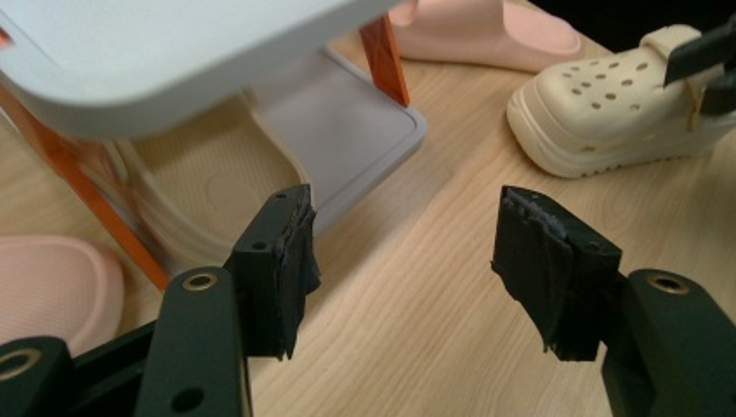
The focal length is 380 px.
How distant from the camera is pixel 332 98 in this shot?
1.073 feet

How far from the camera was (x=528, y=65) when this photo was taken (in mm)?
408

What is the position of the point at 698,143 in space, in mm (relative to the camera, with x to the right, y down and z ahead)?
(331, -65, 374)

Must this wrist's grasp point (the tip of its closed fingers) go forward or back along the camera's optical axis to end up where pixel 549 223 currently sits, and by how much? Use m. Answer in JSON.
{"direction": "back", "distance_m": 0.028}

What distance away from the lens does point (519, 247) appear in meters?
0.093

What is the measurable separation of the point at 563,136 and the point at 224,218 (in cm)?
26.6

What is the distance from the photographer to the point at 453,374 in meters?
0.234

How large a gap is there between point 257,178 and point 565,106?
0.799 ft

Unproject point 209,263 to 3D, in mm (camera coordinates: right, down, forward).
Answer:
(-81, 28, 192)

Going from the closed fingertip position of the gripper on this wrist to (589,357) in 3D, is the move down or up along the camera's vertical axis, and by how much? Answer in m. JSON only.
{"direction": "down", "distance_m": 0.029}

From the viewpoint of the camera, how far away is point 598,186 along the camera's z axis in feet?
1.138

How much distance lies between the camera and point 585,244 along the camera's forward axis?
0.242ft

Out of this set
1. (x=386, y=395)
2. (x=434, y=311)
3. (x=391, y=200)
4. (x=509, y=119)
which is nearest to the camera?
(x=386, y=395)

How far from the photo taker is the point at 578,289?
0.241 feet

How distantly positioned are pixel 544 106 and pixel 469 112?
0.073 m

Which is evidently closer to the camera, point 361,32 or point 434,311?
point 434,311

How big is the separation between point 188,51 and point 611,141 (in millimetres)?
330

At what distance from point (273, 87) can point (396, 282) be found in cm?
19.5

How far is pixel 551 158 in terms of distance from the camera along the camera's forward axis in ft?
1.061

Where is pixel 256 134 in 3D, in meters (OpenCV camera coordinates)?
(-0.068, -0.045, 0.229)

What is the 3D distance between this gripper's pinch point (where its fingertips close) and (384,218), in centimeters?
17.3

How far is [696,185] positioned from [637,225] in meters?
0.109

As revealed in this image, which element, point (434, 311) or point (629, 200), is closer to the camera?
point (434, 311)

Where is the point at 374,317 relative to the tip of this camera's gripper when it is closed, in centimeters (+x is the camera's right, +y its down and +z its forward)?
(-0.6, 6.8, 13.2)

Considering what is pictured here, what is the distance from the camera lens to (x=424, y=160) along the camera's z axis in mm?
323

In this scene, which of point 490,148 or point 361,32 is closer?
point 361,32

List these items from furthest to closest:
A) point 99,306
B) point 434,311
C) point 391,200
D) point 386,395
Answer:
point 391,200 > point 434,311 > point 386,395 > point 99,306
